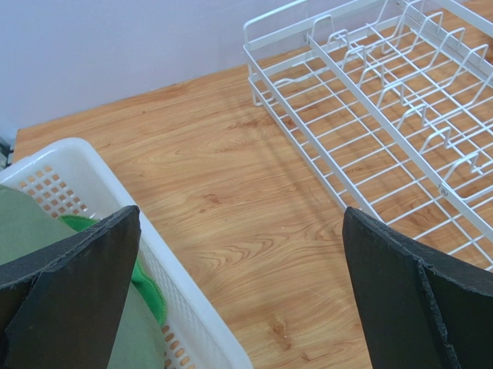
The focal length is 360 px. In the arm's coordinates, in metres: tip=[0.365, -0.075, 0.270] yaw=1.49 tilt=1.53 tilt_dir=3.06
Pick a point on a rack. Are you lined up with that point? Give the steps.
Rack: pixel (489, 176)
Where the gripper would land, going straight down: (284, 350)
Gap right in the image: about 0.254 m
Gap up in the image: about 0.179 m
Image right, in the arm's axes = (cos(yaw), sin(yaw)) = (cos(1.49), sin(1.49)) = (0.081, 0.997)
Image up, in the arm's axes = (-sin(yaw), cos(yaw)) = (-0.997, 0.081)
Move = gap right * image right + gap up * image up = 0.254 * (0.081, 0.997) + 0.179 * (-0.997, 0.081) = (-0.158, 0.268) m
New position = tip + move = (0.365, -0.075) + (-0.158, 0.268) = (0.207, 0.193) m
Length of the move = sqrt((-0.158)^2 + 0.268^2) = 0.311 m
Lined up (within 0.02 m)? 0.311 >= 0.02, so no
